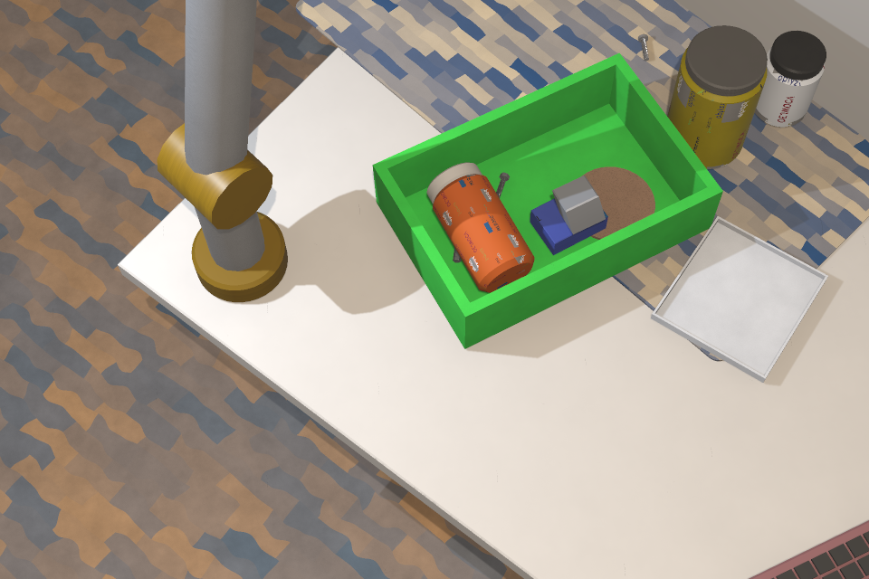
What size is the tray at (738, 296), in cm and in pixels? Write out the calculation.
Physical size ~ 13.0 cm
Endpoints: (684, 265), (795, 329)
Size in pixels = sqrt((795 - 684)**2 + (329 - 265)**2) = 128 px
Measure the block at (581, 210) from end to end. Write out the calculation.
Physical size ~ 4.9 cm
Endpoints: (569, 183), (589, 226)
Size in pixels = sqrt((589 - 569)**2 + (226 - 183)**2) = 47 px
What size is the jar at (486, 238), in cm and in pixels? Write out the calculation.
Physical size ~ 13.5 cm
Endpoints: (446, 169), (511, 282)
Size in pixels = sqrt((511 - 446)**2 + (282 - 169)**2) = 130 px
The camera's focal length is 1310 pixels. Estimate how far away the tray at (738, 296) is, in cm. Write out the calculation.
Distance = focal length * physical size / size in pixels = 1310 * 13.0 / 128 = 133.0 cm
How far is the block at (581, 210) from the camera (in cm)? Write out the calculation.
Distance = focal length * physical size / size in pixels = 1310 * 4.9 / 47 = 136.6 cm
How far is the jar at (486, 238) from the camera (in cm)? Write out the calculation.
Distance = focal length * physical size / size in pixels = 1310 * 13.5 / 130 = 136.0 cm
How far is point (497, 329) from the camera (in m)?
1.34
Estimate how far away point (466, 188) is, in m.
1.34
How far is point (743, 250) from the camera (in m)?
1.38
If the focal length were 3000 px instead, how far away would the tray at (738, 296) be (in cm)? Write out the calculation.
Distance = focal length * physical size / size in pixels = 3000 * 13.0 / 128 = 304.7 cm
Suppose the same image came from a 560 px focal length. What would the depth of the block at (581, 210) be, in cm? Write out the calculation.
Distance = focal length * physical size / size in pixels = 560 * 4.9 / 47 = 58.4 cm
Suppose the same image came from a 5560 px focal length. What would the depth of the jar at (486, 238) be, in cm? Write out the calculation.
Distance = focal length * physical size / size in pixels = 5560 * 13.5 / 130 = 577.4 cm
